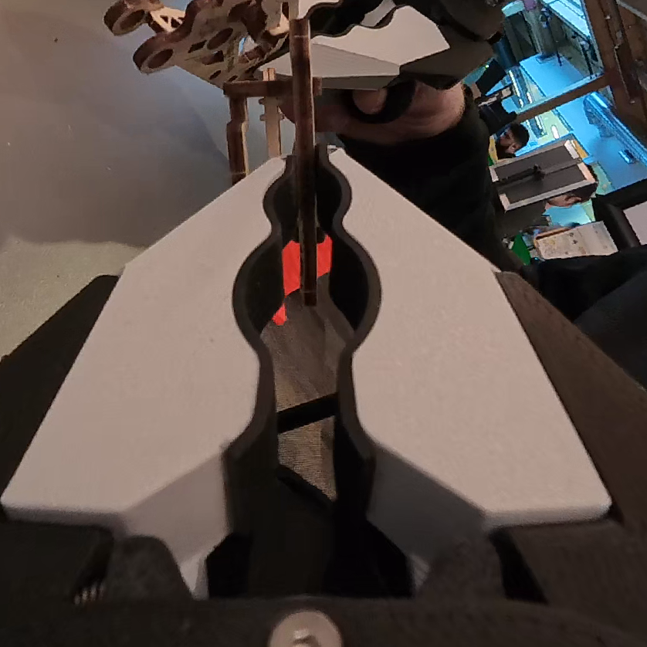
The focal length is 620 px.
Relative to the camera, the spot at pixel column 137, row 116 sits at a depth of 0.277 m.
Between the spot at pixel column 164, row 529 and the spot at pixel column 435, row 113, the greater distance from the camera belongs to the spot at pixel column 435, row 113.
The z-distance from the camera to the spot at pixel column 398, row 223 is 0.105 m.
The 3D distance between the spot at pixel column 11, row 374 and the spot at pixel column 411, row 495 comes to 0.051 m.
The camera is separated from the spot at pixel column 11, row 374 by 0.080 m.
